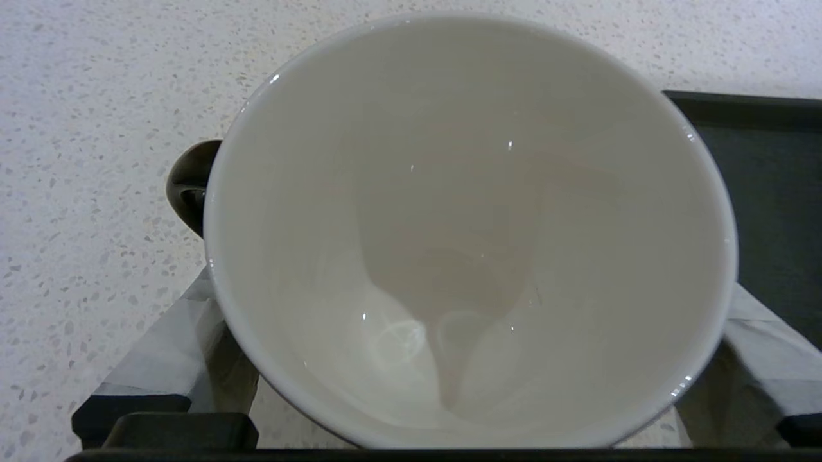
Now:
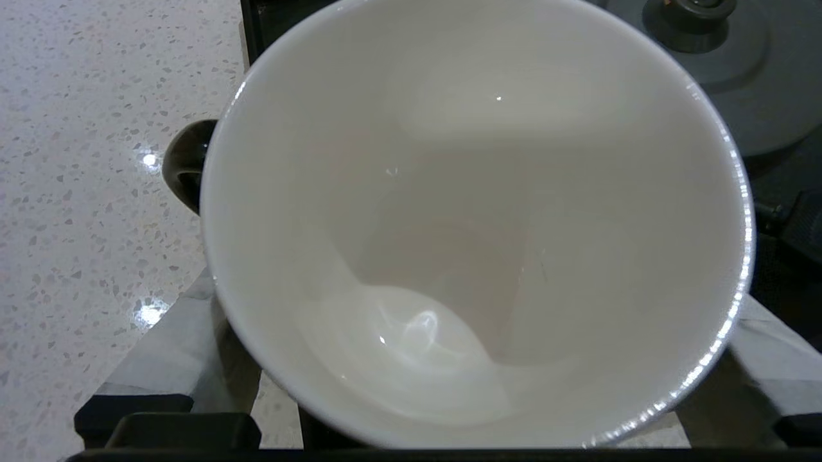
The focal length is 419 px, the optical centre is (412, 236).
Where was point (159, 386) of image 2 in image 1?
on the gripper
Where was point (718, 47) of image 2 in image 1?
out of view
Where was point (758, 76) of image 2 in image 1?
out of view
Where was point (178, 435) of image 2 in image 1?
on the gripper
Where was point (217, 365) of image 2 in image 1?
on the gripper
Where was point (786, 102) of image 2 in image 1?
out of view
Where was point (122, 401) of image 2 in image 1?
on the gripper
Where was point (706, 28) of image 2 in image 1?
out of view
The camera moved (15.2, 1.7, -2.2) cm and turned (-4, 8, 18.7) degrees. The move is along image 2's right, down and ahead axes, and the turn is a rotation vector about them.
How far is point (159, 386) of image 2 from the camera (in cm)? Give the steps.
In image 1: it moves with the camera, so can't triangulate
Depth ≈ 7.7 cm
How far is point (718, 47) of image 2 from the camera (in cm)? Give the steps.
In image 1: out of view, so can't triangulate
Depth ≈ 19.0 cm
